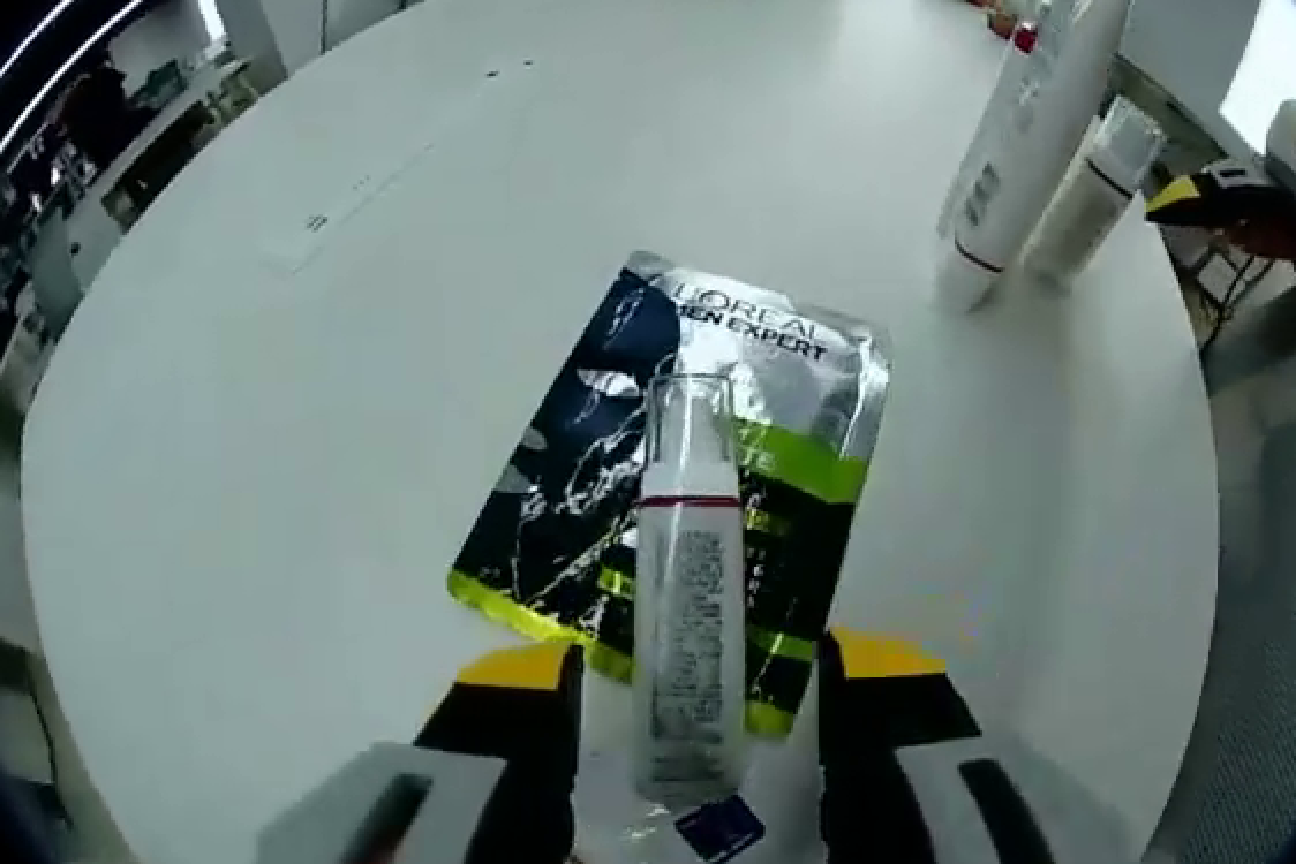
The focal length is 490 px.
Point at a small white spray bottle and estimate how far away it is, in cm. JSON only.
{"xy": [692, 567], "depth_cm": 12.1}
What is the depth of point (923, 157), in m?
0.265
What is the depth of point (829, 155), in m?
0.256
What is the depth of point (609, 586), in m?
0.148
